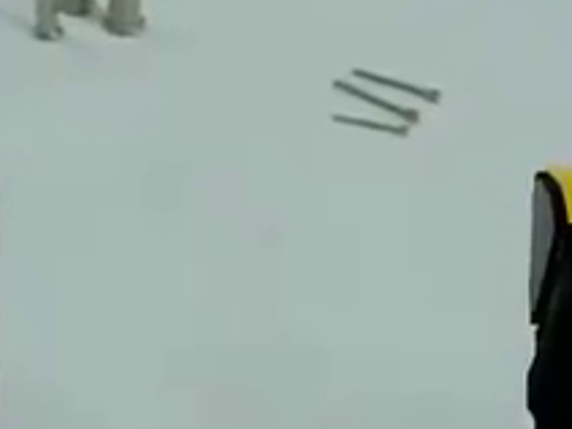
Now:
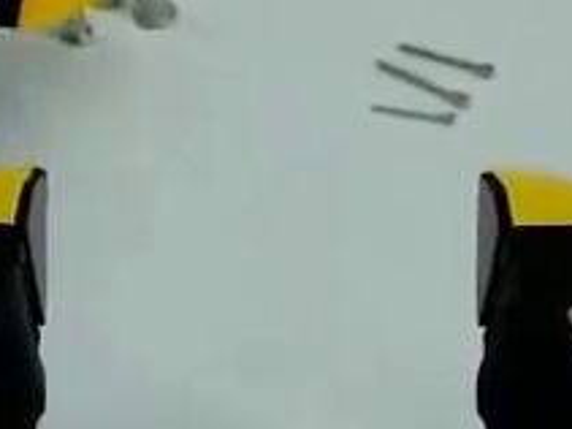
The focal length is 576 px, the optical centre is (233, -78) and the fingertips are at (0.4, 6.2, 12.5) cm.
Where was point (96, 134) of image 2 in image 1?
[58, 121]
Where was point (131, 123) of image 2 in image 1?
[101, 112]
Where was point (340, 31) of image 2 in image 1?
[298, 54]
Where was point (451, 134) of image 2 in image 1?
[404, 143]
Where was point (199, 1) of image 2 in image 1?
[163, 16]
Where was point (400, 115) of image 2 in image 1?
[358, 124]
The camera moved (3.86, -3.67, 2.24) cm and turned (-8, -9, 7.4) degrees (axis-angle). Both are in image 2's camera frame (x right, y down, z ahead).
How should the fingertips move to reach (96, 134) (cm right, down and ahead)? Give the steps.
Match in image 1: (58, 121)
Lens distortion: large, but it has little effect on this depth
Corrected for the turn = (58, 121) rotated by (8, 9, -7.4) degrees = (178, 44)
Shift in y = 44 − 134 = -90 px
Pixels from centre = 44 − (-78) = 122 px
Depth = (focal length × move down − pixels from centre × move ahead) ÷ shift = (576 × (-3.67) − 122 × 2.24) ÷ (-90) = (-2113.92 − 273.28) ÷ (-90) = -2387.2 ÷ (-90) = 26.5 cm
Right of the camera ≈ -6.8 cm
Down from the camera ≈ 10.4 cm
Offset = (right, down, depth) − fingertips = (-6.8, 10.4, 26.5) − (0.4, 6.2, 12.5) = (-7.2, 4.2, 14.0) cm
Would closing now pinch that exact spot? no
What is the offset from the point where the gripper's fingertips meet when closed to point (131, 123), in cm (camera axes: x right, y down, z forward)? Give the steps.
Match in image 1: (101, 112)
Lens distortion: large, but it has little effect on this depth
Corrected for the turn = (101, 112) rotated by (8, 9, -7.4) degrees = (215, 32)
Shift in y = 32 − 123 = -91 px
Pixels from centre = 32 − (-78) = 110 px
Depth = (focal length × move down − pixels from centre × move ahead) ÷ shift = (576 × (-3.67) − 110 × 2.24) ÷ (-91) = (-2113.92 − 246.4) ÷ (-91) = -2360.32 ÷ (-91) = 25.9 cm
Right of the camera ≈ -4.9 cm
Down from the camera ≈ 9.5 cm
Offset = (right, down, depth) − fingertips = (-4.9, 9.5, 25.9) − (0.4, 6.2, 12.5) = (-5.3, 3.3, 13.4) cm
Would closing now pinch that exact spot? no
